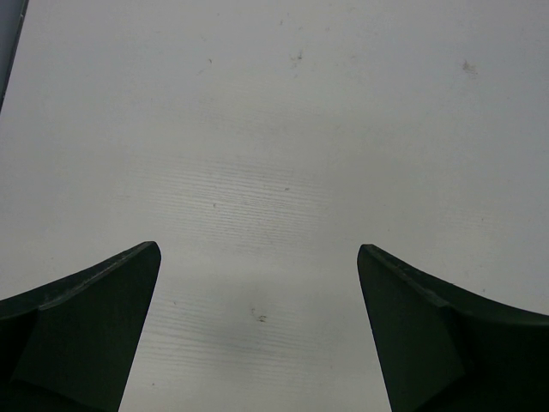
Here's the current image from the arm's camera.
(1) Which is nearer to the camera, would you say: point [68, 231] or point [479, 390]?
Solution: point [479, 390]
(2) how far away is point [407, 80] from the camera in this shot
(Unit: centimeters) Roughly is fine.
Solution: about 36 cm
(3) I need to know if point [130, 115] is closer than 80 cm to the camera.
Solution: yes
(4) Determine the distance from point [68, 231] to point [174, 248]. (Unit: centimeters) Roughly is fine.
Solution: about 10 cm
(5) Estimate the distance between the camera and point [174, 248]. (Unit: centimeters) Roughly is fine.
Solution: about 32 cm
(6) Range to point [39, 212], in centimeters? Roughly is fine.
Solution: about 32 cm
(7) How much distance separates the camera from point [32, 195], in centimeters? Roughly is fine.
Solution: about 32 cm
